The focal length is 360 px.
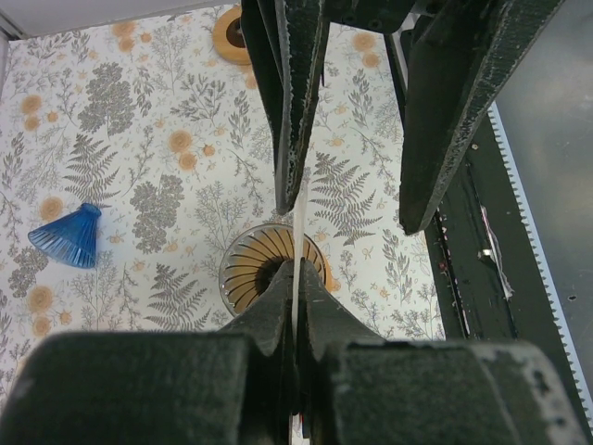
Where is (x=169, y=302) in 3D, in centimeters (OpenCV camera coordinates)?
(-19.6, 11.7, 53.5)

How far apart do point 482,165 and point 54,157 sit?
0.70m

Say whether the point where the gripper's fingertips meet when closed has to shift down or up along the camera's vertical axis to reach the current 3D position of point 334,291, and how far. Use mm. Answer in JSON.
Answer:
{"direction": "down", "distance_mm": 77}

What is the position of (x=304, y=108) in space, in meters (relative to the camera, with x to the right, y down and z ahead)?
(0.001, -0.032, 0.100)

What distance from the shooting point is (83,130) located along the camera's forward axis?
628 millimetres

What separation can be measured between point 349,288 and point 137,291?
0.32 meters

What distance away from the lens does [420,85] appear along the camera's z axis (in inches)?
4.99

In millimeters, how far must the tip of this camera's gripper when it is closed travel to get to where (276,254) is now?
269

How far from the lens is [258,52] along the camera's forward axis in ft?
0.42

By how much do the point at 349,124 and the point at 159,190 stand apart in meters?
0.32

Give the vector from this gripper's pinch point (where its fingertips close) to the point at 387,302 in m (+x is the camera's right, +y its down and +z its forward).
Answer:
(0.121, 0.091, 0.356)

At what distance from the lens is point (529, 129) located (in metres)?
0.55

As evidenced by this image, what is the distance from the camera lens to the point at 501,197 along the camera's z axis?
1.720 ft

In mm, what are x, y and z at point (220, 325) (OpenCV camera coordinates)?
(-116, 146, 519)

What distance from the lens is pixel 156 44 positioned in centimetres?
66.3

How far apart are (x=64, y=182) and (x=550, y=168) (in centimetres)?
76.9

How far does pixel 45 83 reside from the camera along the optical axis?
0.66 meters

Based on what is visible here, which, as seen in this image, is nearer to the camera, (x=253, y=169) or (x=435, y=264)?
(x=435, y=264)

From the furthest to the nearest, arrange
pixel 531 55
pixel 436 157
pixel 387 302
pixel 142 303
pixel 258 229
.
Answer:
1. pixel 531 55
2. pixel 142 303
3. pixel 387 302
4. pixel 258 229
5. pixel 436 157

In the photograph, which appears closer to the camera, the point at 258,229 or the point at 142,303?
the point at 258,229

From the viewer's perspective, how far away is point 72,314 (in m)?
0.54

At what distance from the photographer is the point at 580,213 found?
19.97 inches

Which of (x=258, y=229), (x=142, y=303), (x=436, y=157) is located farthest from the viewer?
(x=142, y=303)

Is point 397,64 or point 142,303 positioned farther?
point 397,64

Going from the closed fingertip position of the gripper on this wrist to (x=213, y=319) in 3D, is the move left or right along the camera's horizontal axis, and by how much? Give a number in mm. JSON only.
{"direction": "left", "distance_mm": 125}

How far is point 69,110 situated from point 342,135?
48.9 centimetres
